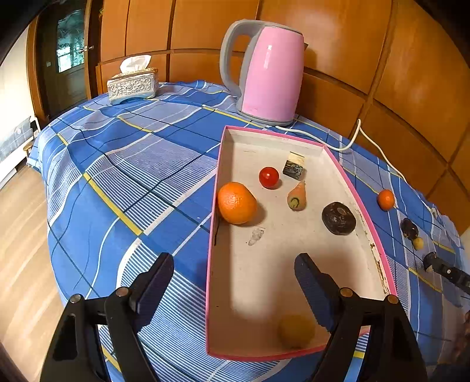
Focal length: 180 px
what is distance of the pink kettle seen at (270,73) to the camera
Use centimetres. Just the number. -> 28.7
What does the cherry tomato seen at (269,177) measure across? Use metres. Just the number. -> 0.026
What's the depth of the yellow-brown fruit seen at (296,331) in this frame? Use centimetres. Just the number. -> 11.7
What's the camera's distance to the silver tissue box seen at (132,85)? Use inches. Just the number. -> 16.2
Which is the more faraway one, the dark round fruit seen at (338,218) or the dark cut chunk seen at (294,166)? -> dark cut chunk
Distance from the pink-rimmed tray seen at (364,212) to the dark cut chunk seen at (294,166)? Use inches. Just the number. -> 4.5
